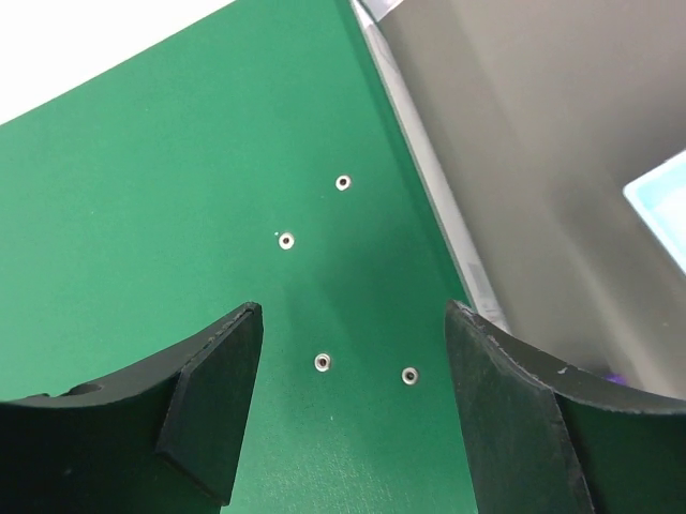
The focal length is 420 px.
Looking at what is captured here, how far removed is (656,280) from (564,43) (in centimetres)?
12.6

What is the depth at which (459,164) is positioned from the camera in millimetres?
239

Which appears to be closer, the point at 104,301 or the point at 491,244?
the point at 104,301

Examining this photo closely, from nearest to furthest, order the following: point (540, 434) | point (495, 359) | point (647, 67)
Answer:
point (540, 434) < point (495, 359) < point (647, 67)

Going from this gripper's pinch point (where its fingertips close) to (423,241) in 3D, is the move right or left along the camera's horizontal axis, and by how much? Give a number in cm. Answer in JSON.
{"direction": "right", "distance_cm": 2.9}

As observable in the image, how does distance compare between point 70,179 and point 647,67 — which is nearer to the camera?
point 647,67

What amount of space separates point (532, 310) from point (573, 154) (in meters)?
0.081

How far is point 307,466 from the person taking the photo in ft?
0.534

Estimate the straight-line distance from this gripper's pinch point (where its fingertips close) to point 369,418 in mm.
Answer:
44

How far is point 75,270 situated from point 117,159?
60 millimetres

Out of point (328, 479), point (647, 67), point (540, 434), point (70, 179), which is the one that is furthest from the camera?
point (70, 179)

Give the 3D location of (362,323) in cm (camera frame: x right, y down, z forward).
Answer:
(0.6, 2.6, 16.7)

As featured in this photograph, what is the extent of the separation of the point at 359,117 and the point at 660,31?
145 millimetres

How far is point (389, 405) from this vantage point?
159 mm

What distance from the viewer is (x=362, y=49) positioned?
0.635 ft

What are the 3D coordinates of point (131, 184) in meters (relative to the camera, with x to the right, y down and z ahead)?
(-0.108, -0.036, 0.207)

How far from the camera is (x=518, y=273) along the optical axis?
218 millimetres

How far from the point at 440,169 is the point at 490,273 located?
0.066 metres

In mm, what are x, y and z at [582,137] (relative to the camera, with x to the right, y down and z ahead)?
(116, -60, 205)

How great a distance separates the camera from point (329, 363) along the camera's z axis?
168 millimetres

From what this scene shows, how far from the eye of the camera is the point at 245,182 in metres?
0.192

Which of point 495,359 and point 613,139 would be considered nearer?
point 495,359

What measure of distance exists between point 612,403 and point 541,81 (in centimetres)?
20.3

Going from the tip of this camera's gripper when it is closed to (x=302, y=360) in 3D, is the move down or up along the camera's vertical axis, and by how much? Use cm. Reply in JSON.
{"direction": "down", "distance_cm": 2.3}

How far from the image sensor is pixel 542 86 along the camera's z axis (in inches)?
8.53

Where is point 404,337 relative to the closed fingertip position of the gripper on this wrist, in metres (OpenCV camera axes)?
(0.021, 0.012, 0.013)

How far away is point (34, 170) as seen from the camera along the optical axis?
0.223 m
